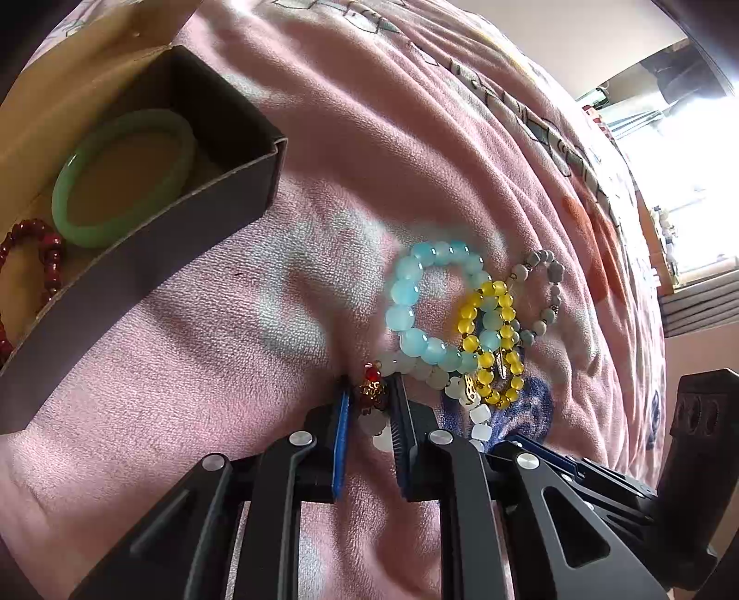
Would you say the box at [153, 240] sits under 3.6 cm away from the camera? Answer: No
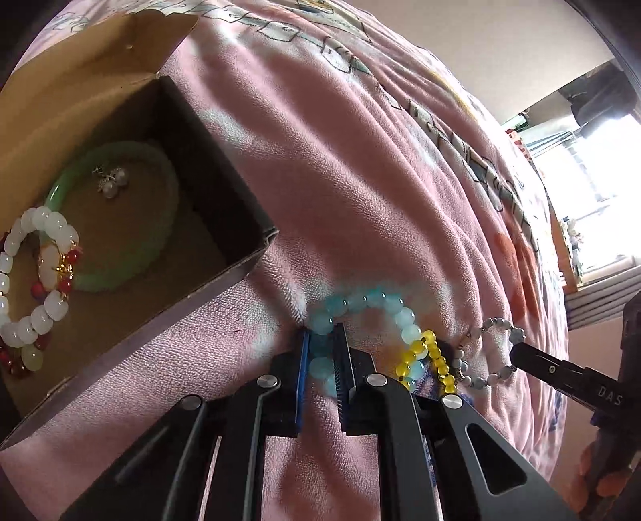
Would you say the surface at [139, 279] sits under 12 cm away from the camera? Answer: Yes
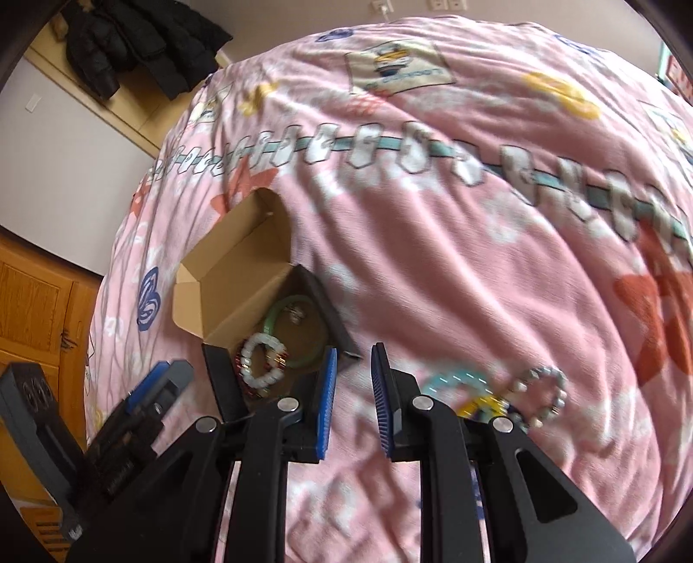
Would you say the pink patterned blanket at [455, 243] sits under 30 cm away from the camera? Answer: Yes
